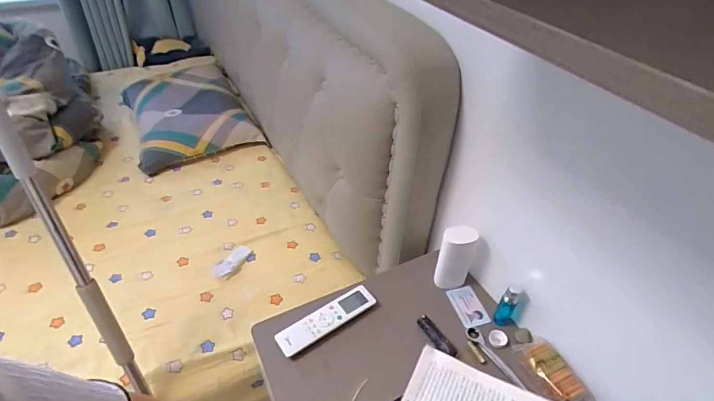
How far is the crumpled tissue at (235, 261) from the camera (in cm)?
112.3
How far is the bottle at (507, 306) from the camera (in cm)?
75.0
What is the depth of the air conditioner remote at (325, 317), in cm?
75.5
